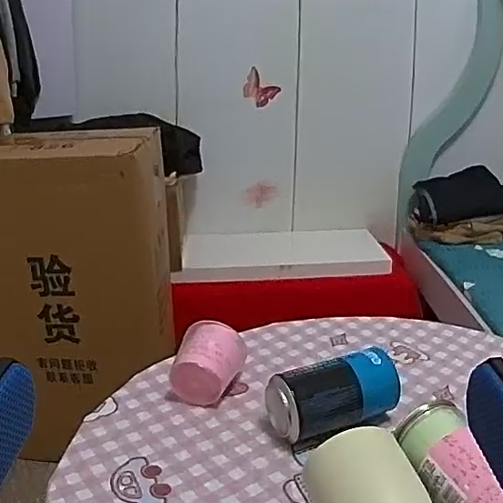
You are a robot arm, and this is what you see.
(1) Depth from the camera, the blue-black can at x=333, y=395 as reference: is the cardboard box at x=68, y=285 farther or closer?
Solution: Farther.
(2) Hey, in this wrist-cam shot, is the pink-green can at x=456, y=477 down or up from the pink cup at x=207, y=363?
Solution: Down.
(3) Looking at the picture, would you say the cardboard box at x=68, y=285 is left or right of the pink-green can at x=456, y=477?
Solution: Left.
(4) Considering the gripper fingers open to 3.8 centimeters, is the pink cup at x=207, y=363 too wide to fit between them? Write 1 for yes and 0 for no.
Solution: 1
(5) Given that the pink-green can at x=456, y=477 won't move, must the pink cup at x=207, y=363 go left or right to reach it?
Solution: Right.
